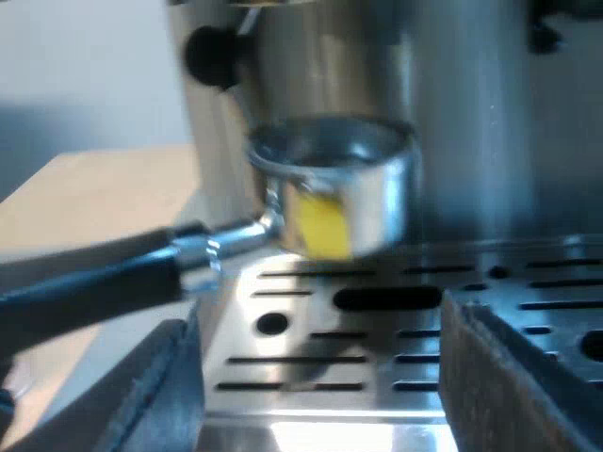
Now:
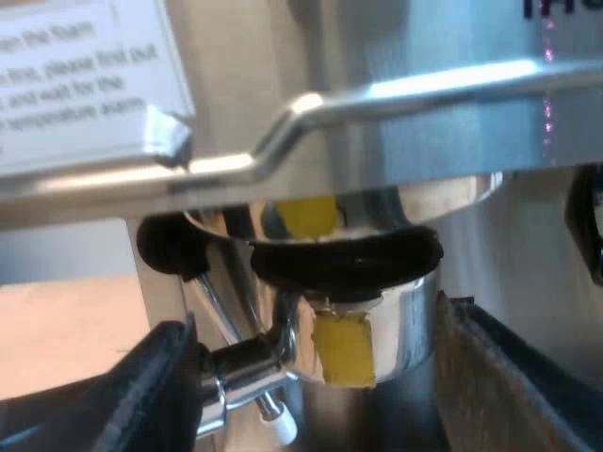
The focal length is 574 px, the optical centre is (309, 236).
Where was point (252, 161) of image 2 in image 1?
out of view
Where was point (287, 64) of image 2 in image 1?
out of view
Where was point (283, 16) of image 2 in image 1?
out of view
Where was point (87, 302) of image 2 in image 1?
[129, 174]
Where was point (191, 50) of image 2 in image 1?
out of view
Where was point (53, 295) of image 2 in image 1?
[98, 169]
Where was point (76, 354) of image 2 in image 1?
[124, 213]
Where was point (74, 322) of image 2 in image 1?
[120, 190]
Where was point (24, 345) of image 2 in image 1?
[78, 208]
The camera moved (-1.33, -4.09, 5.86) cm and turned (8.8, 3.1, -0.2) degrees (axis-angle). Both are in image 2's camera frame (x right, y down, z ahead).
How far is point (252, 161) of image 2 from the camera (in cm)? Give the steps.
Same point in image 1: out of view, so can't triangulate
Depth by eye ≈ 10.3 cm
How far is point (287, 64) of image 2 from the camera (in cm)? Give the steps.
Same point in image 1: out of view, so can't triangulate
Depth by eye ≈ 9.6 cm
